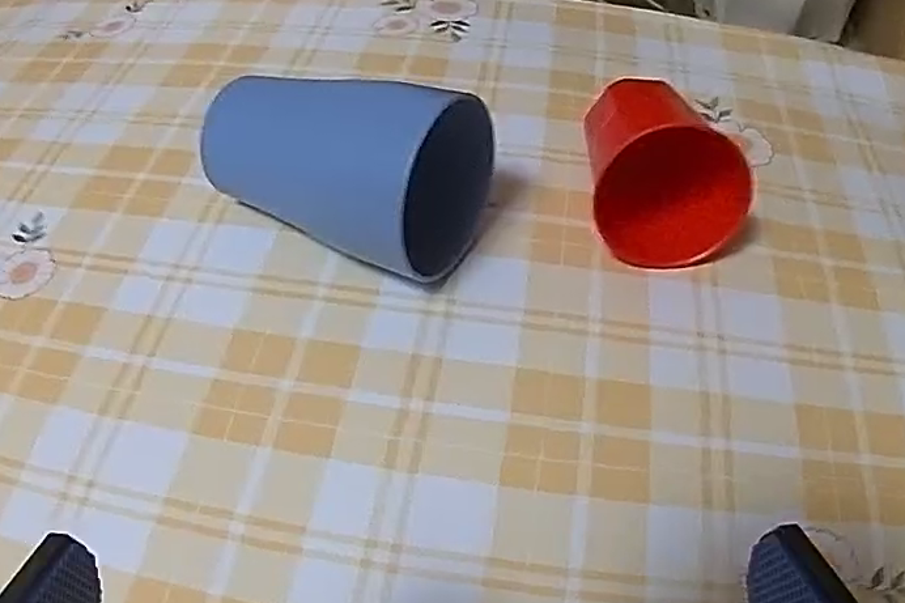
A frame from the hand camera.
[request] Compute the depth of the red cup seen at (667, 175) in camera coordinates. Tell me briefly.
[reply] About 13.2 inches.
[request] Compute the depth of the blue cup seen at (375, 169) in camera coordinates. Tell me briefly.
[reply] About 10.7 inches.
[request] Report the longest visible dimension of the blue cup seen at (375, 169). Tell me briefly.
[reply] Probably 4.7 inches.
[request] Can the hand, opened 2 inches, get around the blue cup seen at (375, 169)? Answer yes or no.
[reply] No.
